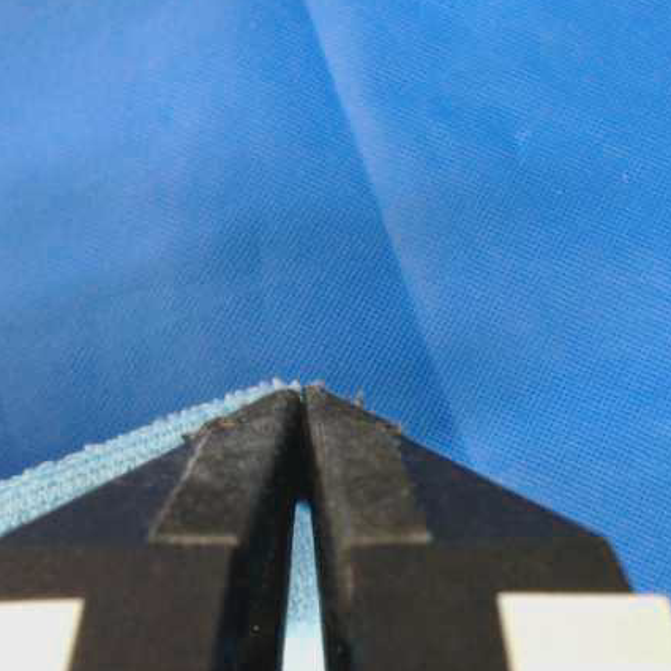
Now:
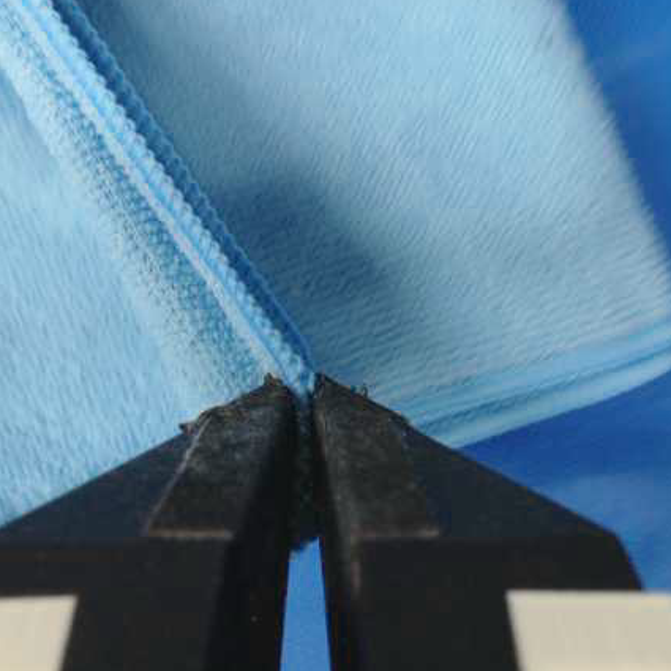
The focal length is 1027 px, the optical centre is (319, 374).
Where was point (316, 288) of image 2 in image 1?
out of view
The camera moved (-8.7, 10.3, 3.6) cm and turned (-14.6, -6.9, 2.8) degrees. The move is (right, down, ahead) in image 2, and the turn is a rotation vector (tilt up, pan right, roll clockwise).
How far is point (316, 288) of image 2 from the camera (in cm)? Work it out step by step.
Same point in image 1: out of view, so can't triangulate
Estimated depth ≈ 18.8 cm
